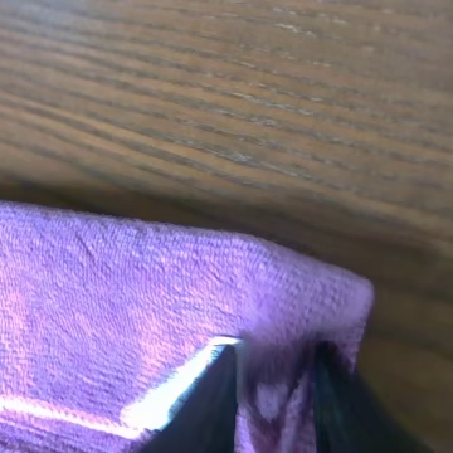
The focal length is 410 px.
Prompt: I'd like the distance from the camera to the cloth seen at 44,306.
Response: 12.0 centimetres

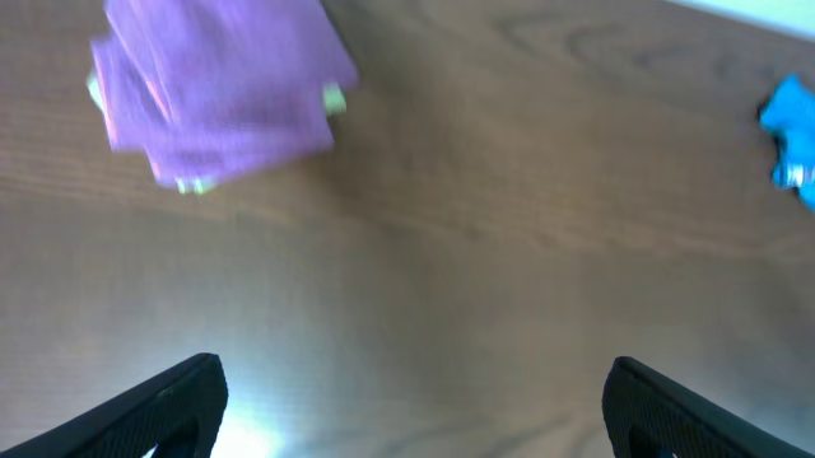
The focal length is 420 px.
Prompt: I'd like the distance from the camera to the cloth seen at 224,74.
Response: 29.3 centimetres

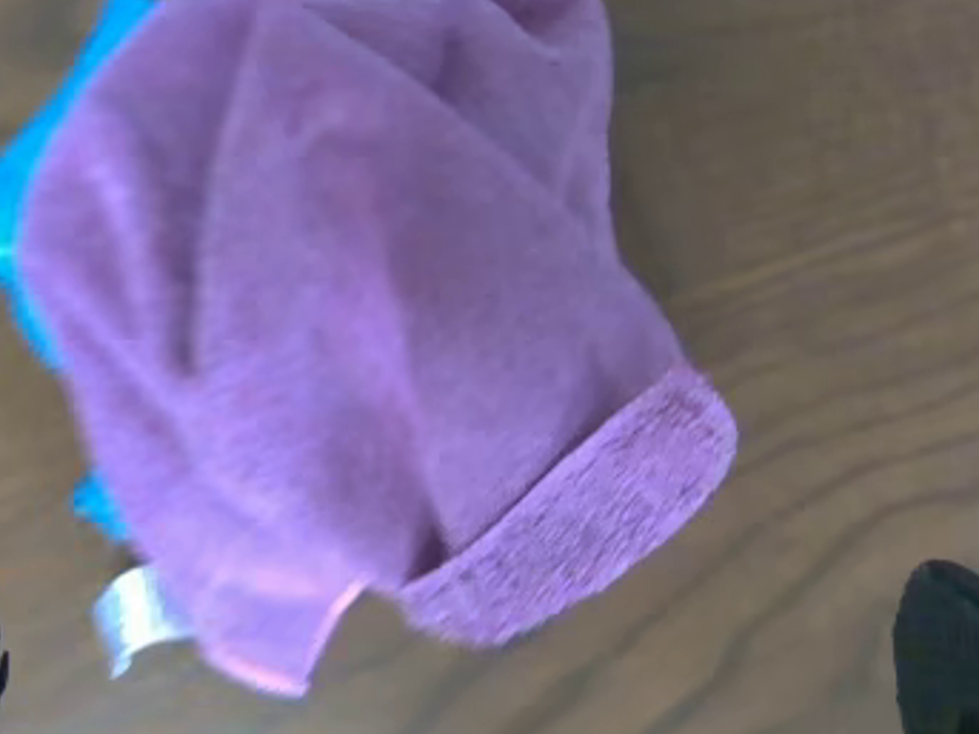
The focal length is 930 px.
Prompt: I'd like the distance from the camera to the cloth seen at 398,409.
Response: 22.3 centimetres

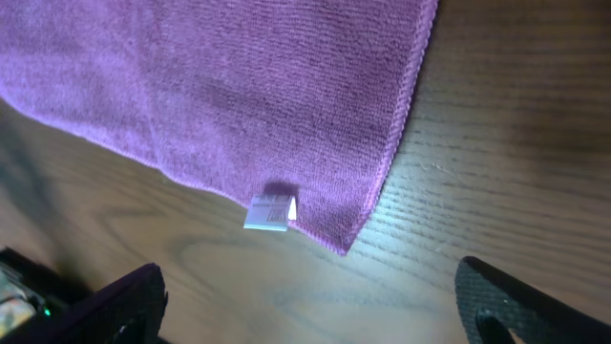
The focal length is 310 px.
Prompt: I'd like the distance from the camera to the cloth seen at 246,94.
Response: 14.9 centimetres

